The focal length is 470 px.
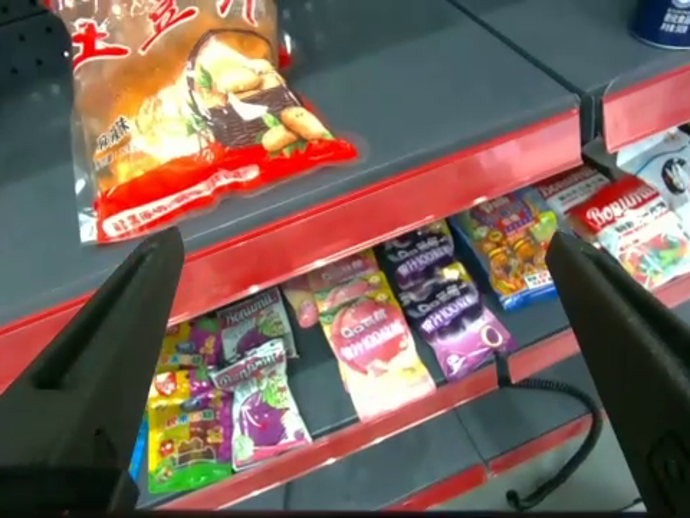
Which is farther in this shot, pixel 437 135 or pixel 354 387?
pixel 354 387

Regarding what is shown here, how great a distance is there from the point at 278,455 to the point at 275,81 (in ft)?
1.59

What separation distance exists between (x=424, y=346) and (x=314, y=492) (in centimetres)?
46.0

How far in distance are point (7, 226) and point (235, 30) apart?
0.702ft

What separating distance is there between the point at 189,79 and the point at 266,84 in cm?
4.7

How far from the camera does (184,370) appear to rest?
69.0 cm

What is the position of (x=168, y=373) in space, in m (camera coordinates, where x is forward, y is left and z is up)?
(0.684, 0.258, -0.168)

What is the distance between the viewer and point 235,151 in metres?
0.30

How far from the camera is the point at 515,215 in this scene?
76.2 centimetres

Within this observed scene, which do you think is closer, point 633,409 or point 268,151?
point 633,409

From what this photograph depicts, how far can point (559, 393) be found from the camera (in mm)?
1017

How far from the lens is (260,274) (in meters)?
0.31

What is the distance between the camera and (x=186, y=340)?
725 mm

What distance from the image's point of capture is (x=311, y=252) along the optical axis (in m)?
0.31

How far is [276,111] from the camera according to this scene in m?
0.30

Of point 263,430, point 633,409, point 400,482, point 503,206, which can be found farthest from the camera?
point 400,482

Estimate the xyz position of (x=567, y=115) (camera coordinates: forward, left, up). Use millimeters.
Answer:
(328, -150, 97)

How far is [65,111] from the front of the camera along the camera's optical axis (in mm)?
427

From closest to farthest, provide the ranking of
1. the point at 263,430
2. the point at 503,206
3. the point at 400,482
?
the point at 263,430 → the point at 503,206 → the point at 400,482

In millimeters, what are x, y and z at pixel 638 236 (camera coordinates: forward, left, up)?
(723, -440, 33)

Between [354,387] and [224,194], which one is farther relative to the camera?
[354,387]

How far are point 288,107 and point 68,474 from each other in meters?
0.27

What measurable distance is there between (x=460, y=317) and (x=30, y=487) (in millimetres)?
664
